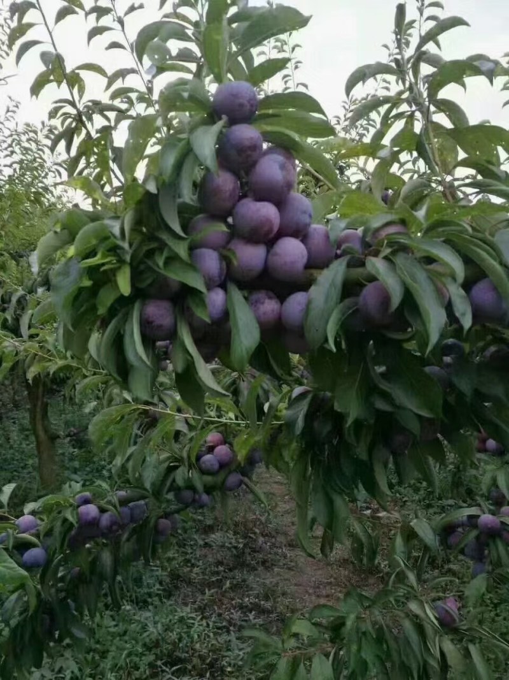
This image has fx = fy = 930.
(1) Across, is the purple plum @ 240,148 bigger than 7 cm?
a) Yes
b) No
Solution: b
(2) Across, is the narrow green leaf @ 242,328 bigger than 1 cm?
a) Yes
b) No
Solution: a
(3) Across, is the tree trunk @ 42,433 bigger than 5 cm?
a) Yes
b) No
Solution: a
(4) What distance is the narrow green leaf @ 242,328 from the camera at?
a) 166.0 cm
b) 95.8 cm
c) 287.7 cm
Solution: b
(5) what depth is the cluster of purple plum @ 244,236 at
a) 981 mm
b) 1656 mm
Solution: a
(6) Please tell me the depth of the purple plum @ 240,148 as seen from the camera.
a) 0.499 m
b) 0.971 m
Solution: b
